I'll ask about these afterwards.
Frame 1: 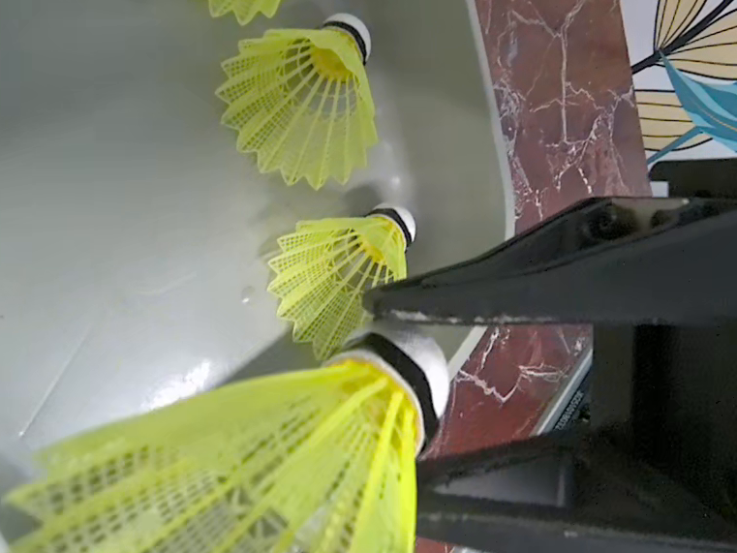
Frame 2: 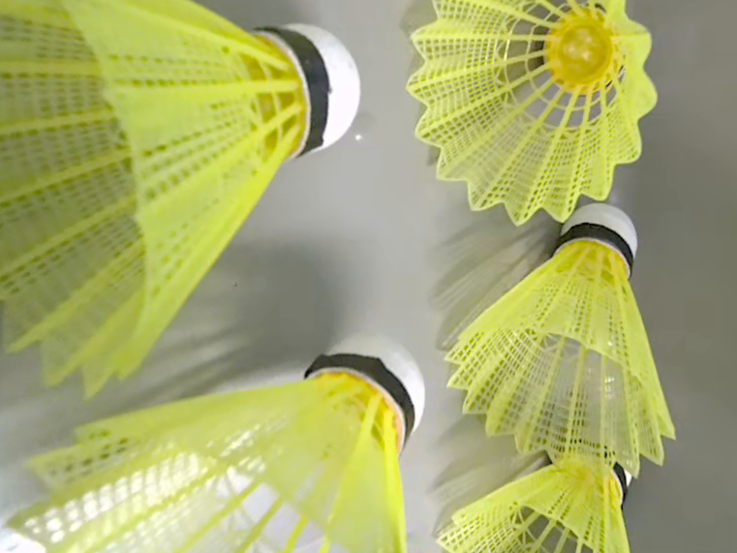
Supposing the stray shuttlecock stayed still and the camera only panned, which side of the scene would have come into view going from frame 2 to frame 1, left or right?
Right
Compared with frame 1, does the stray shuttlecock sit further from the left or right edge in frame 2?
Left
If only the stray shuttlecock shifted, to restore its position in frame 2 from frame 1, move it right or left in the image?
Right
